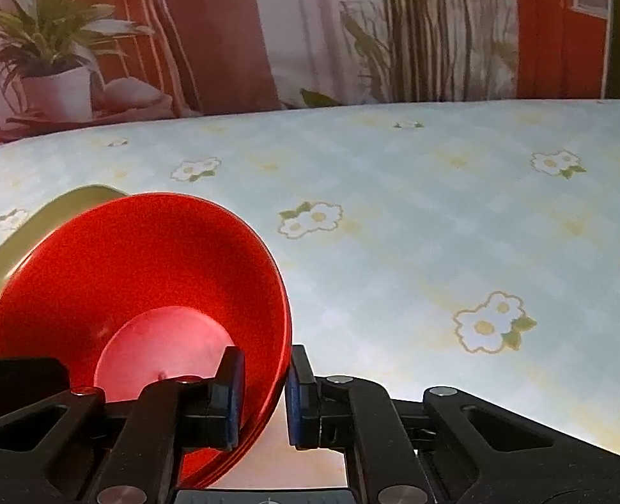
closest between point <487, 180> and point <32, 199>: Point <487, 180>
measured depth of point <376, 231>: 12.7 in
depth to point <424, 4>: 17.6 in
